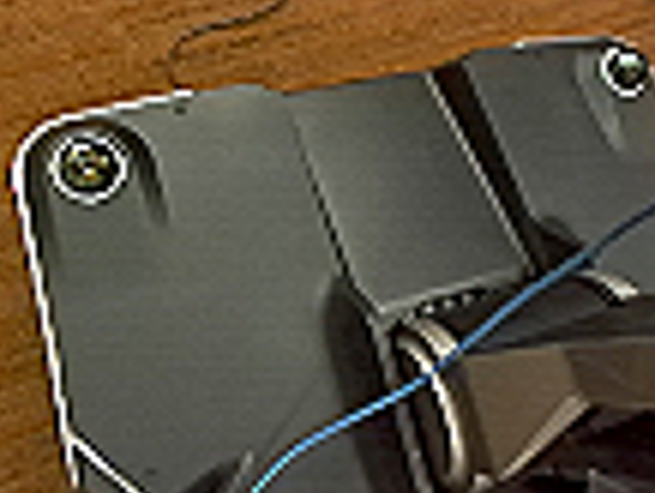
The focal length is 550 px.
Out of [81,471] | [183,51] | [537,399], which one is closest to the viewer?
[537,399]

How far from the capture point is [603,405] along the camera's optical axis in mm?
260

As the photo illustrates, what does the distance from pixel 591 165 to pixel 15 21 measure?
0.72 meters

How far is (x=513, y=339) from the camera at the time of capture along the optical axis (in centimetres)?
33.3

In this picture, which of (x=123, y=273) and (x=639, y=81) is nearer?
(x=123, y=273)

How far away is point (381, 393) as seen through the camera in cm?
40.8

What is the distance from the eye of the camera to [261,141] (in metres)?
0.46

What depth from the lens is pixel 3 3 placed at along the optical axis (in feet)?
2.33

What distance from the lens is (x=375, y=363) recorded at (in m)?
0.42

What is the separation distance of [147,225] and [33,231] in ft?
0.26

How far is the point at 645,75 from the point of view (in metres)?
0.58

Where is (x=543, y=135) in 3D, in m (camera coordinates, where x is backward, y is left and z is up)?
(-0.543, -0.215, 0.111)

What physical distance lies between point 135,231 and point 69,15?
1.539ft

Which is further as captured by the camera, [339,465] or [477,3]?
[477,3]

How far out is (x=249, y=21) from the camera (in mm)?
779

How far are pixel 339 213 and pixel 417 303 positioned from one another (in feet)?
0.34

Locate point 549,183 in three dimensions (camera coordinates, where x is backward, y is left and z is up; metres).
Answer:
(-0.527, -0.215, 0.061)

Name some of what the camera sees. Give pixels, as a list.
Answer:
- thin blue cable (573, 261)
